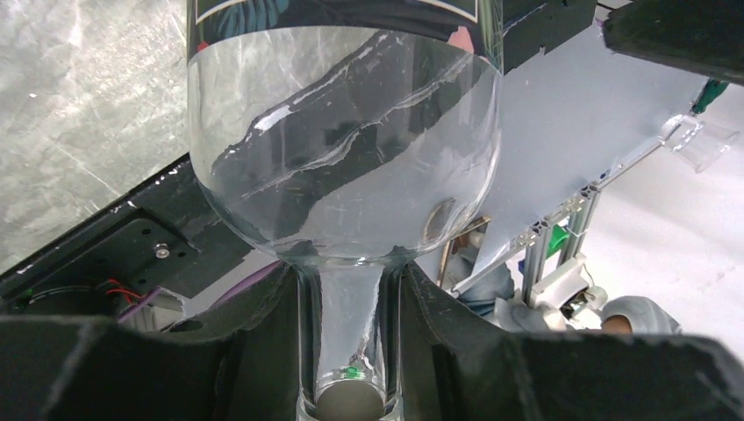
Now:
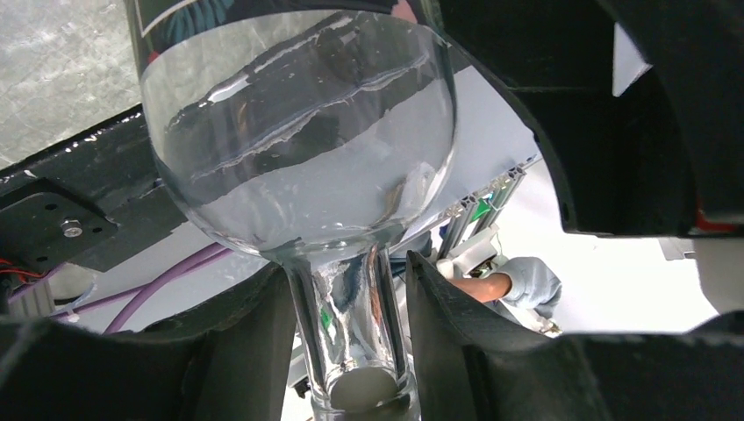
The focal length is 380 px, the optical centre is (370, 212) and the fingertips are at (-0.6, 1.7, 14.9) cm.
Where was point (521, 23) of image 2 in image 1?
out of view
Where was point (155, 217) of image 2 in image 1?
[228, 244]
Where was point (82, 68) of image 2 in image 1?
[164, 113]
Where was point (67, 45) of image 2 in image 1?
[153, 95]
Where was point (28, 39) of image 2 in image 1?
[127, 93]
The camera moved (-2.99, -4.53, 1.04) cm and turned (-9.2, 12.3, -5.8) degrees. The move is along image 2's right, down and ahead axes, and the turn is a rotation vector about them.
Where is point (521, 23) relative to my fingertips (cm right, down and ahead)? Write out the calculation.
In image 1: out of view, so can't triangulate
Estimated depth ≈ 13.1 cm
Right of the camera = (x − centre x) × depth ÷ focal length = (521 − 370) × 13.1 ÷ 380 = 5.2 cm
Down from the camera = (y − centre y) × depth ÷ focal length = (23 − 212) × 13.1 ÷ 380 = -6.5 cm
From the fingertips = (right, down, depth) − fingertips = (5.2, -6.5, 13.1) − (-0.6, 1.7, 14.9) = (5.8, -8.2, -1.8) cm
Between the fingers? no
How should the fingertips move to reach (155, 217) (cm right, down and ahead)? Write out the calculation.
In image 1: (228, 244)
Lens distortion: small
Corrected for the turn = (228, 244) rotated by (9.2, -12.3, 5.8) degrees = (125, 162)
Shift in y = 162 − 217 = -55 px
Pixels from centre = 162 − 212 = -50 px
Depth = (focal length × move down − pixels from centre × move ahead) ÷ shift = (380 × (-4.53) − (-50) × 1.04) ÷ (-55) = (-1721.4 − (-52)) ÷ (-55) = -1669.4 ÷ (-55) = 30.4 cm
Right of the camera ≈ -17.4 cm
Down from the camera ≈ 0.4 cm
From the fingertips = (right, down, depth) − fingertips = (-17.4, 0.4, 30.4) − (-0.6, 1.7, 14.9) = (-16.8, -1.3, 15.5) cm
Between the fingers? no
